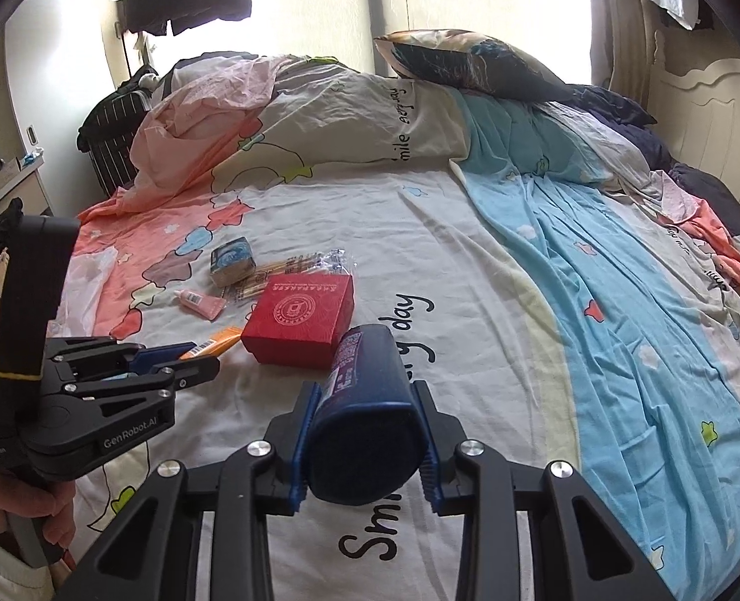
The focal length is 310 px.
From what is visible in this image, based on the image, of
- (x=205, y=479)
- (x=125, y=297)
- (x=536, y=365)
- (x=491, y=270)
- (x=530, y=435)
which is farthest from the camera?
(x=125, y=297)

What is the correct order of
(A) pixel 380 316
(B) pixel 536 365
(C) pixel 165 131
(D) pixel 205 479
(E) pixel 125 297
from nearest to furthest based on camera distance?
(D) pixel 205 479 → (B) pixel 536 365 → (A) pixel 380 316 → (E) pixel 125 297 → (C) pixel 165 131

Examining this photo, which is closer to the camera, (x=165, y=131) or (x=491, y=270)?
(x=491, y=270)

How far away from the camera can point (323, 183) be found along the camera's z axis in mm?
457

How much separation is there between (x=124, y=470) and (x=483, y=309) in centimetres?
33.5

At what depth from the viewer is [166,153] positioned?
1.514 feet

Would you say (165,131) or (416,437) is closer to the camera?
(416,437)

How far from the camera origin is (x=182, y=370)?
161 millimetres

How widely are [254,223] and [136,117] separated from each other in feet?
2.69

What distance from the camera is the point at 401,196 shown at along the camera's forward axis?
0.40 m

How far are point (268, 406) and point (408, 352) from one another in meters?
0.11

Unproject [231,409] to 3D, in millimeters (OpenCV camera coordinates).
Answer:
(-102, 80, 199)

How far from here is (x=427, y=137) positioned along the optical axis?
464 mm

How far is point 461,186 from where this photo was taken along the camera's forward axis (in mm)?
425

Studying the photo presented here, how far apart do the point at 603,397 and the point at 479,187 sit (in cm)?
34.8

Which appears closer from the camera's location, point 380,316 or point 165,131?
point 380,316

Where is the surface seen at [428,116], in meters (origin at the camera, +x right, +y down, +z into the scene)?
(0.105, -0.326, 0.466)

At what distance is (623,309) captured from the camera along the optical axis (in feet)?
0.77

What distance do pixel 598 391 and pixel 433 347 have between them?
0.14m

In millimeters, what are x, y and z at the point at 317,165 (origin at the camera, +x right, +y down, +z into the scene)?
(-89, -232, 484)

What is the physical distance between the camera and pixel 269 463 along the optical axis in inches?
2.76

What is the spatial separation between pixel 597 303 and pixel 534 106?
1.651ft

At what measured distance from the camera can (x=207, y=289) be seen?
0.30m
